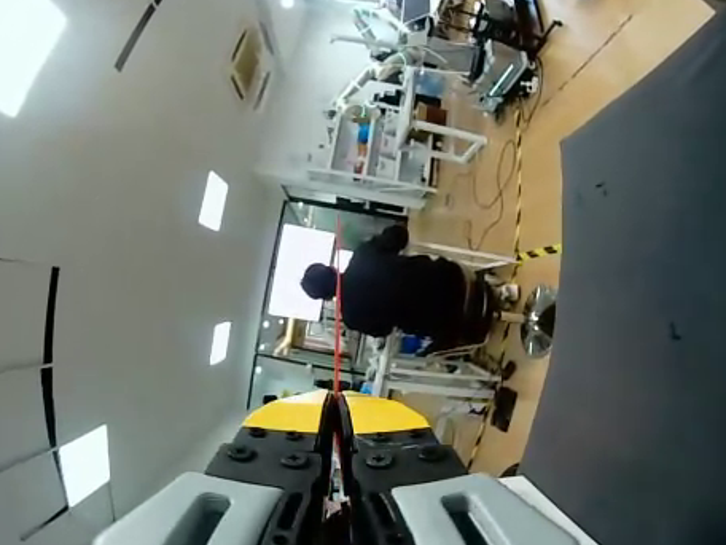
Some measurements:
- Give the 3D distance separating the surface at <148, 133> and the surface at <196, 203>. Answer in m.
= 1.10
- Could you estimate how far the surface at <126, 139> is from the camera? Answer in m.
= 1.70
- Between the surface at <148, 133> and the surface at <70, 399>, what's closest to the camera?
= surface at <70, 399>
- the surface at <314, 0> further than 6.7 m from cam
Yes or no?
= no
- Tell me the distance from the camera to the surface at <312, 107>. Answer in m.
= 4.30
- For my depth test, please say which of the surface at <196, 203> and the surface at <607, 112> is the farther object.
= surface at <196, 203>
